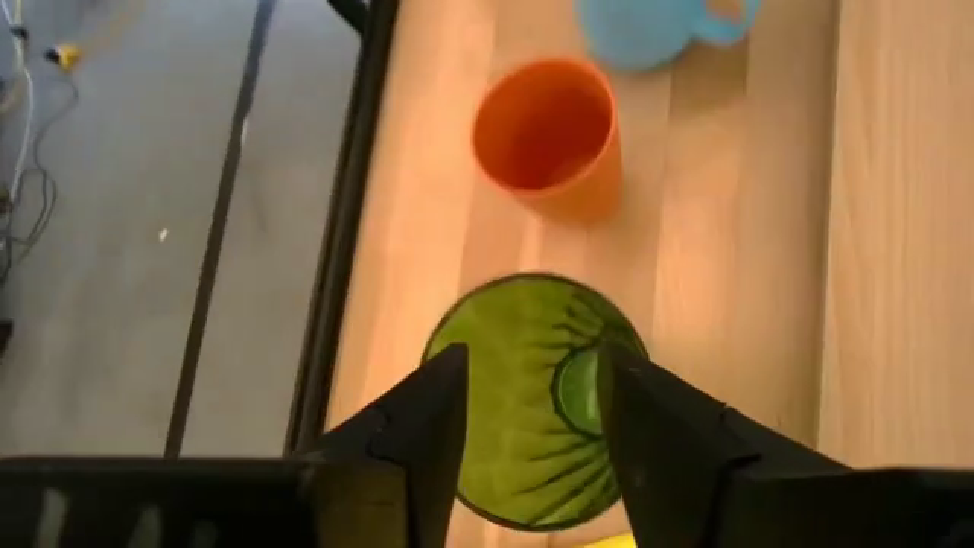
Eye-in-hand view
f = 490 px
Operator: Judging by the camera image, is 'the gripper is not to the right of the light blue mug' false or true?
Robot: true
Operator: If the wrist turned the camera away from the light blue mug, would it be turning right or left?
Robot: left
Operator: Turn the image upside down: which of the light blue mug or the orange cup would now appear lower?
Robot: the light blue mug
